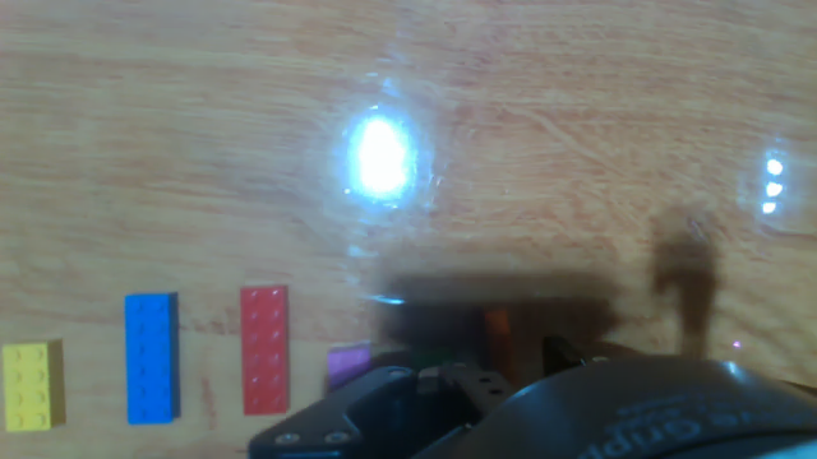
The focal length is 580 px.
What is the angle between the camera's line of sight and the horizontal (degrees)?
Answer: about 88°
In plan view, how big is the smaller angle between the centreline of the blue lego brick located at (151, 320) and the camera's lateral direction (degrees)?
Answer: about 89°
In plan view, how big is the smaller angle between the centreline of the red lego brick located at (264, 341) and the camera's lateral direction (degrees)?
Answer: about 90°
